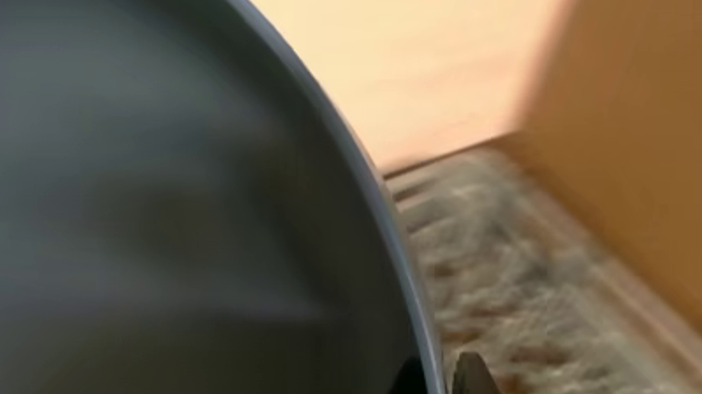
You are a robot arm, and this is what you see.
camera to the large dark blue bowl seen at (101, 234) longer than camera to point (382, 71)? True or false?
false
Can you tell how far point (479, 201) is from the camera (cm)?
about 56.7 cm
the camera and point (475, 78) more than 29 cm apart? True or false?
true
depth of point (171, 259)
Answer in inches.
about 5.7 in
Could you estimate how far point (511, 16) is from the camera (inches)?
about 23.9 in
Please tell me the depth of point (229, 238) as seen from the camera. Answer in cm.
about 13.9 cm
